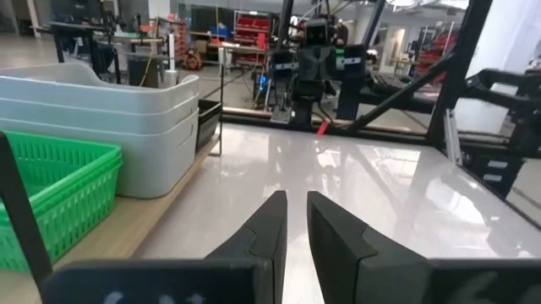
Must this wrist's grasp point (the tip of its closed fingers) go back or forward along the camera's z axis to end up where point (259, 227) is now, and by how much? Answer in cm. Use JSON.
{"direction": "back", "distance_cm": 3.7}

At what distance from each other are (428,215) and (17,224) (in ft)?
1.313

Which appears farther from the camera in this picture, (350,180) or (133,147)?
(350,180)

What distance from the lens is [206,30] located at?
3541mm

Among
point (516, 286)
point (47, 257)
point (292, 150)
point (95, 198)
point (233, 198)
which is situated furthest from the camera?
point (292, 150)

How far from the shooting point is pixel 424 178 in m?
0.447

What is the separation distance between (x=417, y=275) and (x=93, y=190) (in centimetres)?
28.5

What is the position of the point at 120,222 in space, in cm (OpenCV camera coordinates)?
(-15.8, 7.0, 28.1)

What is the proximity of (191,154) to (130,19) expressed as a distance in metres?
3.734

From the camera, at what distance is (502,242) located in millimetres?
318

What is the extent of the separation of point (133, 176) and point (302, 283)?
21.9 cm

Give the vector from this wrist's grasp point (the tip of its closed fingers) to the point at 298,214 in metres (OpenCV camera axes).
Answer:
(0.022, 0.054, 0.227)

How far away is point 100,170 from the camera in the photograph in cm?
25.3

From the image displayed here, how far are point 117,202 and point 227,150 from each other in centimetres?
19.7

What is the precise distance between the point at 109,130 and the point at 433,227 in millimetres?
394

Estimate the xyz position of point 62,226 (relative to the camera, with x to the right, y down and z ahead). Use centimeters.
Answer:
(-17.2, 5.9, 22.2)

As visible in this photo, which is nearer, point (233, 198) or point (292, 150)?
point (233, 198)

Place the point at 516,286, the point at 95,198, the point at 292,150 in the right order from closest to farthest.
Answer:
the point at 516,286, the point at 95,198, the point at 292,150

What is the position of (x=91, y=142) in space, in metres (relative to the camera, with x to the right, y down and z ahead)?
(-0.196, -0.014, 0.294)

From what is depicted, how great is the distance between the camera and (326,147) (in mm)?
524

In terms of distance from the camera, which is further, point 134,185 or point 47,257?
point 134,185

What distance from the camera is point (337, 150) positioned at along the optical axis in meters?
0.516

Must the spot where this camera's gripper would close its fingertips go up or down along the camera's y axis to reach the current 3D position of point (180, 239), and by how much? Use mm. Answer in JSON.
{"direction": "down", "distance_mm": 70}

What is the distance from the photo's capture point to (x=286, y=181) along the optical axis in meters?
0.398

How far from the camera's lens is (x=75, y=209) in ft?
0.773

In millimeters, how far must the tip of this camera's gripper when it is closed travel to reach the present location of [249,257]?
53

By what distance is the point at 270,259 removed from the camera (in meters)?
0.057
